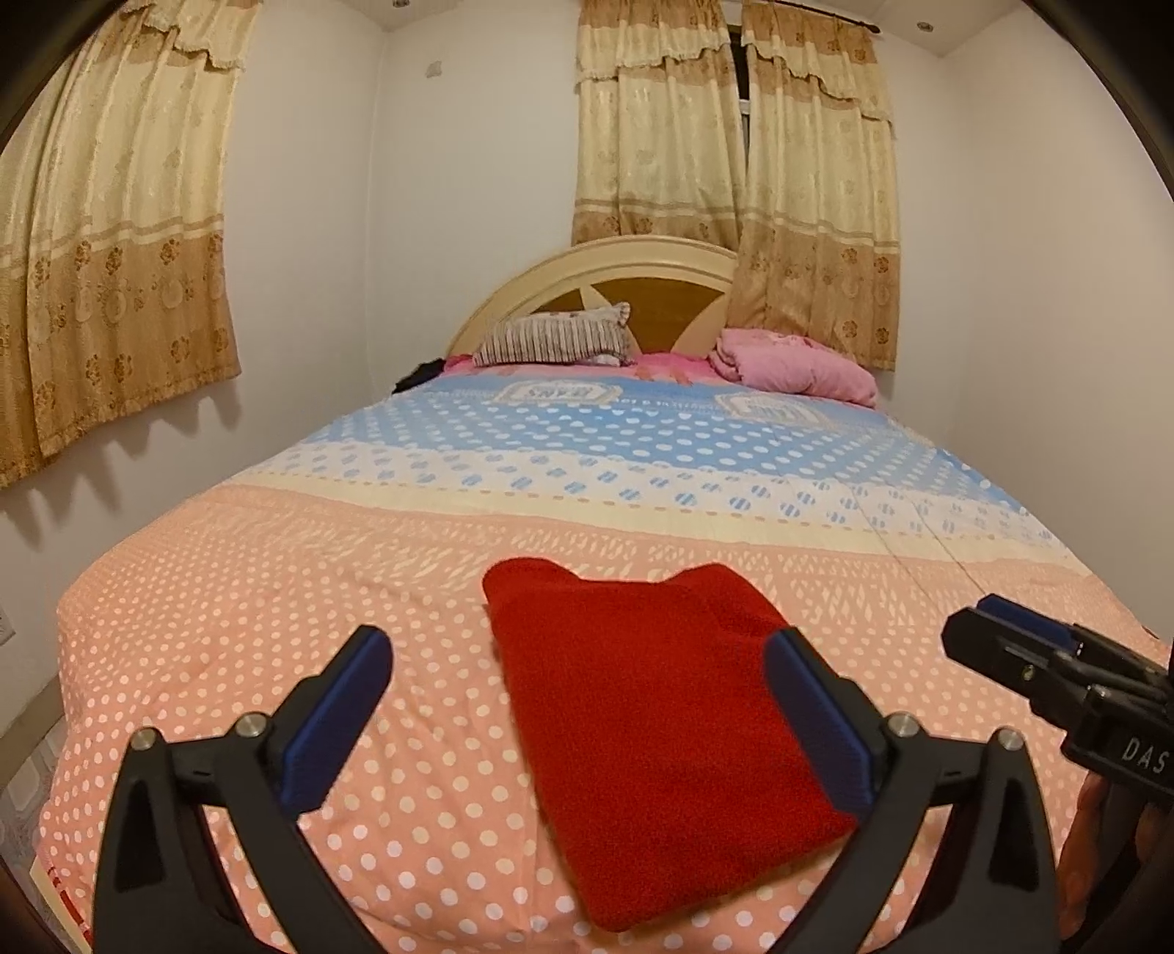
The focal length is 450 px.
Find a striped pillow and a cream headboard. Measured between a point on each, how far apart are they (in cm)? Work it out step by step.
Striped pillow: pixel (569, 336), depth ≈ 163.7 cm
Cream headboard: pixel (674, 282), depth ≈ 170.5 cm
Offset in the image plane ≈ 53.3 cm
Depth offset = 170.5 − 163.7 = 6.8 cm
Total distance = √(offset in the image plane² + depth offset²) = √(53.3² + 6.8²) = 53.7 cm
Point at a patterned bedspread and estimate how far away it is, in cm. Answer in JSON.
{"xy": [866, 531], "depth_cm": 50.6}
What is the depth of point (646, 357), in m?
1.72
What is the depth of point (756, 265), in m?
1.57
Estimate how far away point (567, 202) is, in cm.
168.6
